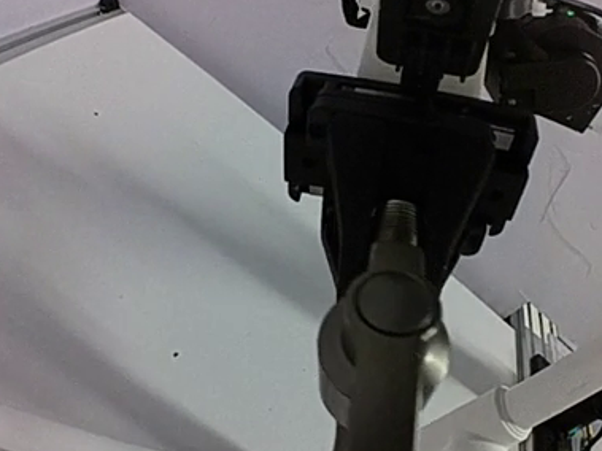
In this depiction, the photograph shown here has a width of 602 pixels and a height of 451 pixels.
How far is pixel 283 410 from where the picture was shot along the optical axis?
414 mm

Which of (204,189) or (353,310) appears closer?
(353,310)

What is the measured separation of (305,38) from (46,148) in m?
0.349

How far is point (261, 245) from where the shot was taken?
1.734ft

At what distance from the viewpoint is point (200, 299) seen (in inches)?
17.28

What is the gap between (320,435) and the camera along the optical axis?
0.419 metres

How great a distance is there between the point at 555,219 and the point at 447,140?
1.860ft

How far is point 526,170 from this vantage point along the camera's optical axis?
0.209m

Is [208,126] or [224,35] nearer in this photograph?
[208,126]

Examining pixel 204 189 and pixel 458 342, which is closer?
pixel 204 189

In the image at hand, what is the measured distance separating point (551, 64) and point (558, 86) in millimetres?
14

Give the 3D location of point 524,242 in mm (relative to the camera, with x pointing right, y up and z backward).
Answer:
(309, -21, -705)

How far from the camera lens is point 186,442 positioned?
0.348m

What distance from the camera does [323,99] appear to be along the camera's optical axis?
0.663 feet

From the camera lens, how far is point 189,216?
0.494m

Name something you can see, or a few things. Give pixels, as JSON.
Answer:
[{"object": "faucet", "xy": [377, 429]}]

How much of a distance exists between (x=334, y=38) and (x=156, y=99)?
227mm

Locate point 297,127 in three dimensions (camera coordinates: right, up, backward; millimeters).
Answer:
(-2, 41, -224)
